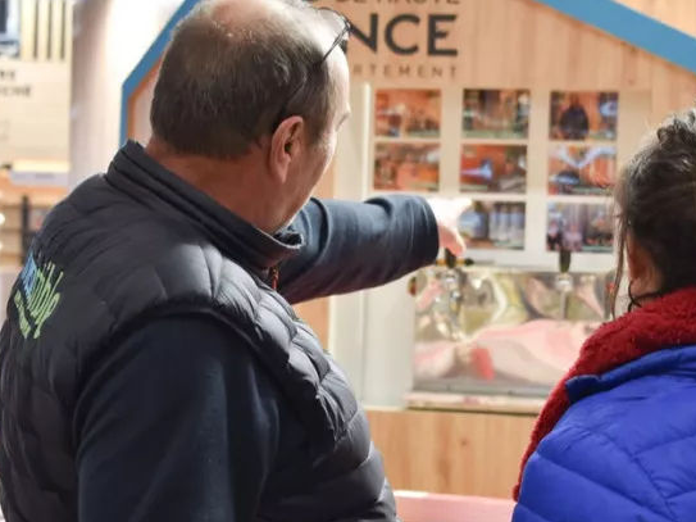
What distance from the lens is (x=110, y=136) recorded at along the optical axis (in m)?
8.39

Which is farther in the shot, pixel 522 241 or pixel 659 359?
pixel 522 241

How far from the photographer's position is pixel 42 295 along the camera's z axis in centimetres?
123

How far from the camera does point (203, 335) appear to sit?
3.59ft

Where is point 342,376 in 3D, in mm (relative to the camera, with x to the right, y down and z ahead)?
(-5, 119, 1257)

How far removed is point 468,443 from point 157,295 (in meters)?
3.28

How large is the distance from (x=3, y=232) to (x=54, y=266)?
12.1 meters

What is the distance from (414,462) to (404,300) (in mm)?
638

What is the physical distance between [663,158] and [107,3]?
718 centimetres

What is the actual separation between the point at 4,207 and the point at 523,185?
922 cm

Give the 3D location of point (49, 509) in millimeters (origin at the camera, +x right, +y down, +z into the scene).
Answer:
(-296, 247, 1238)

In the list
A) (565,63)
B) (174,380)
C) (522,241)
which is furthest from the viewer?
(522,241)

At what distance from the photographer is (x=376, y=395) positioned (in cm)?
460

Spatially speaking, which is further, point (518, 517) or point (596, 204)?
point (596, 204)

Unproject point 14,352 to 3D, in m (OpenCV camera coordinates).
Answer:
(-0.34, 0.09, 1.27)

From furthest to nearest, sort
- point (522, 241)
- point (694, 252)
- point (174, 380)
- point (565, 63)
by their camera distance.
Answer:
point (522, 241), point (565, 63), point (694, 252), point (174, 380)

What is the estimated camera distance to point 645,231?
4.24 ft

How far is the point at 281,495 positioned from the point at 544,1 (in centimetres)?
278

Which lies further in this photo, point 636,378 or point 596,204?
point 596,204

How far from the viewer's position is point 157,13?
7.83 m

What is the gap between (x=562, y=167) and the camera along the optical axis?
442 centimetres

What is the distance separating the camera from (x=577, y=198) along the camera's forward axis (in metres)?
4.43

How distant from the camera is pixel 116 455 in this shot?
108 centimetres
